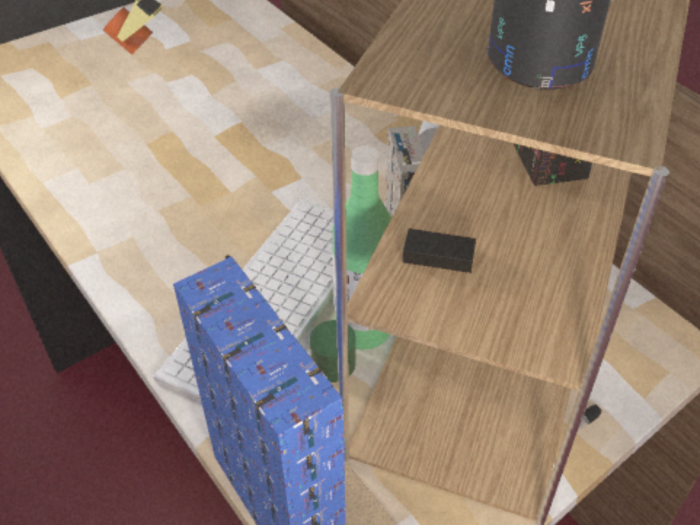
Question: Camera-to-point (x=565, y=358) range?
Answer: around 73.1 cm

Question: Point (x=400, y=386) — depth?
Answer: around 101.9 cm

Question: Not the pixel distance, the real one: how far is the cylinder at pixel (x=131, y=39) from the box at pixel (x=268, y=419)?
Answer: around 74.6 cm

